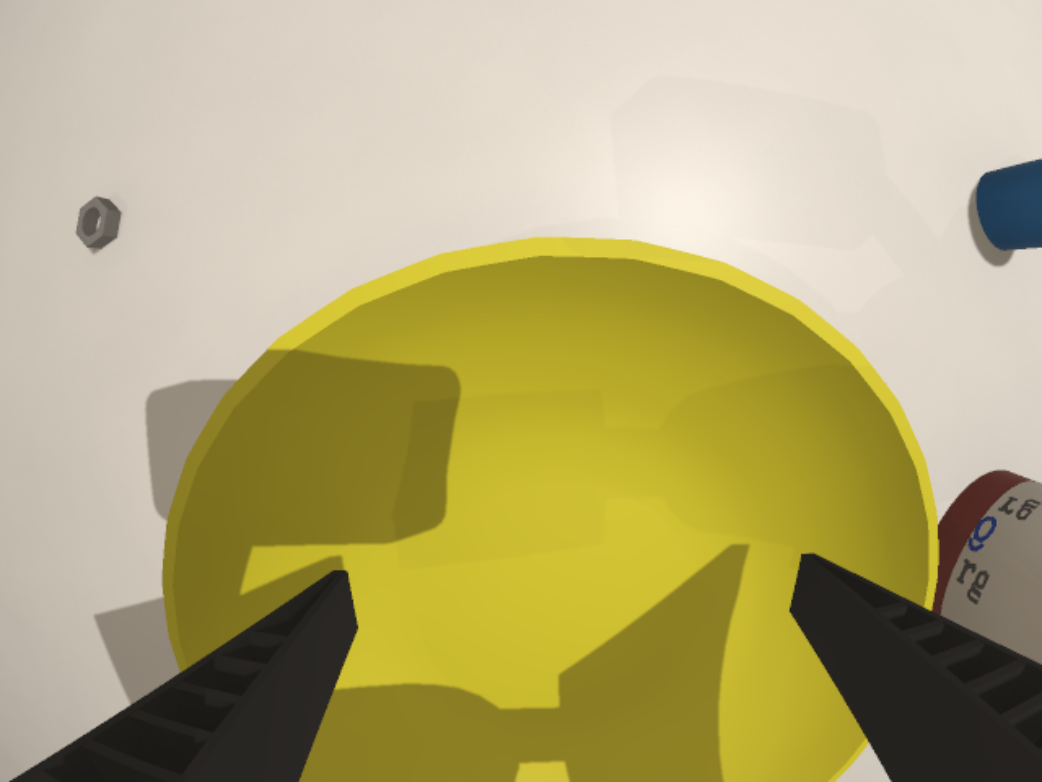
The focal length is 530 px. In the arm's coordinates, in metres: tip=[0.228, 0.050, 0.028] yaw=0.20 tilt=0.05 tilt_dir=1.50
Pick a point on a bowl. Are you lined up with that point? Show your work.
Bowl: pixel (557, 515)
Spot straight below the gripper: (572, 555)
Offset right in the image ≈ -0.004 m
Offset up in the image ≈ 0.011 m
Image right, in the arm's axes = (cos(yaw), sin(yaw)) = (cos(0.20), sin(0.20)) = (0.980, 0.199)
Image up, in the arm's axes = (-sin(yaw), cos(yaw)) = (-0.199, 0.980)
Move = offset right · image right + offset up · image up = -0.004 · (0.980, 0.199) + 0.011 · (-0.199, 0.980) = (-0.006, 0.010) m
New position = tip + move = (0.228, 0.050) + (-0.006, 0.010) = (0.222, 0.060) m
Distance to move = √((-0.006)² + 0.010²) = 0.012 m
Lined up (within 0.02 m)? 0.012 < 0.02, so yes
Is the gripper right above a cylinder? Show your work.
Cylinder: pixel (1011, 206)
Spot straight below the gripper: (572, 555)
Offset right in the image ≈ 0.132 m
Offset up in the image ≈ 0.095 m
Image right, in the arm's axes = (cos(yaw), sin(yaw)) = (cos(0.20), sin(0.20)) = (0.980, 0.199)
Image up, in the arm's axes = (-sin(yaw), cos(yaw)) = (-0.199, 0.980)
Move = offset right · image right + offset up · image up = 0.132 · (0.980, 0.199) + 0.095 · (-0.199, 0.980) = (0.110, 0.119) m
New position = tip + move = (0.228, 0.050) + (0.110, 0.119) = (0.338, 0.169) m
Distance to move = √(0.110² + 0.119²) = 0.162 m
Lined up (within 0.02 m)? 0.162 ≥ 0.02, so no
